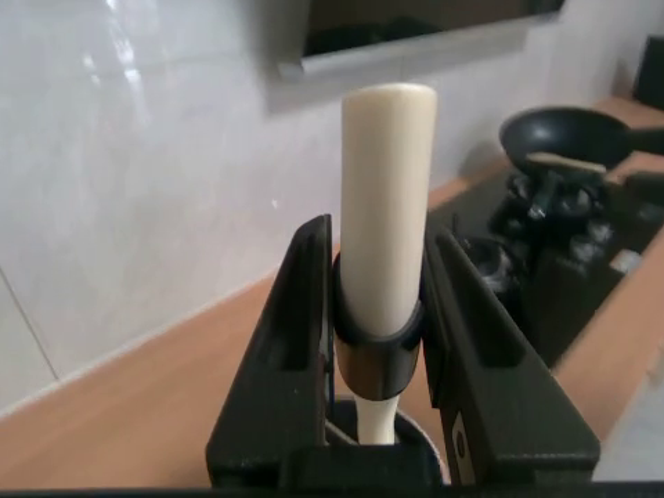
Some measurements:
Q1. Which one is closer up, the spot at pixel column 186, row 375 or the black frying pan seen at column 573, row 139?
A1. The spot at pixel column 186, row 375.

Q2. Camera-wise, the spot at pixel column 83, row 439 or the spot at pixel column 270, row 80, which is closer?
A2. The spot at pixel column 83, row 439.

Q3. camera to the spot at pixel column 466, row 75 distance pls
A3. 102.2 centimetres.

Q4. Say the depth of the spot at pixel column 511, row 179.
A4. 104.6 centimetres.

